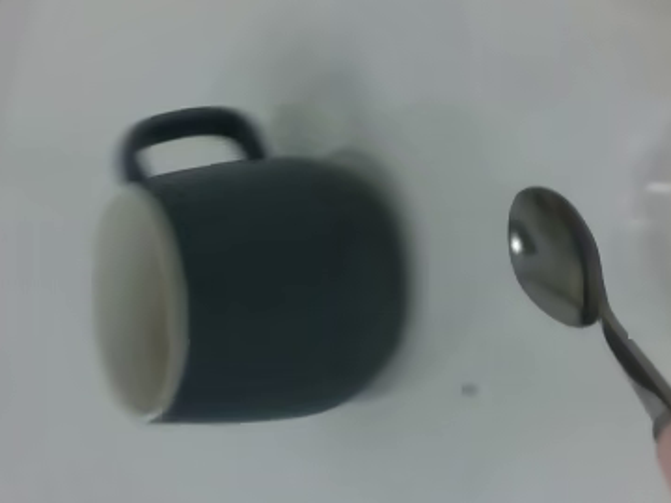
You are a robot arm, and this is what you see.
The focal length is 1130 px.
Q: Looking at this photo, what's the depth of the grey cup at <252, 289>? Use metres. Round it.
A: I'd estimate 0.35 m.
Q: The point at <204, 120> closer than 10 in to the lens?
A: No
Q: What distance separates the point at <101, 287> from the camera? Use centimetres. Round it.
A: Looks like 40 cm.
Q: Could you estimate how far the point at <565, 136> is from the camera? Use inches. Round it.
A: Looks like 13 in.
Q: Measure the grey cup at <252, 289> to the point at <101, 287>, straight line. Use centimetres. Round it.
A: Roughly 7 cm in a straight line.
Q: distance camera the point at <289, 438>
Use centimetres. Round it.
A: Depth: 47 cm.
